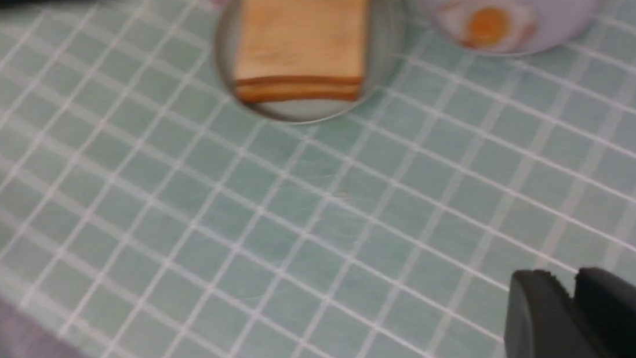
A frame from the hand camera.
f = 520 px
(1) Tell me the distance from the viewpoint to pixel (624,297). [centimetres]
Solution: About 9.2 centimetres
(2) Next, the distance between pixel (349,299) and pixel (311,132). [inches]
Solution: About 6.4 inches
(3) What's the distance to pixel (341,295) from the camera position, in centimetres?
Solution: About 45.2 centimetres
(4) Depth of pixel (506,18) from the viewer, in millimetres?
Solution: About 502 millimetres
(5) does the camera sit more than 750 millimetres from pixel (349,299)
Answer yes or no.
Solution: No
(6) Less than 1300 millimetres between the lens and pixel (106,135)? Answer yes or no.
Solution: Yes
